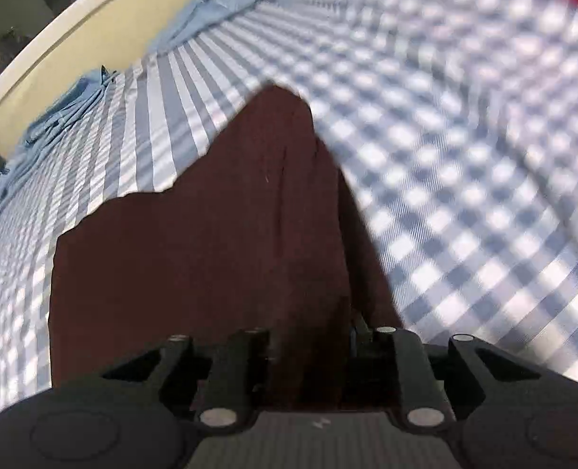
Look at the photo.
Q1. Who's closer to the camera, the spot at [420, 224] or the dark maroon garment at [205, 233]?
(A) the dark maroon garment at [205, 233]
(B) the spot at [420, 224]
A1. (B) the spot at [420, 224]

Q2. Depth to the blue-and-white checked sheet at [484, 166], please.
(A) 7.5 cm
(B) 12.2 cm
(C) 19.8 cm
(D) 4.6 cm
A2. (C) 19.8 cm

Q3. closest to cam between the spot at [537, 156] and the spot at [440, 82]?
(A) the spot at [440, 82]
(B) the spot at [537, 156]
A3. (B) the spot at [537, 156]

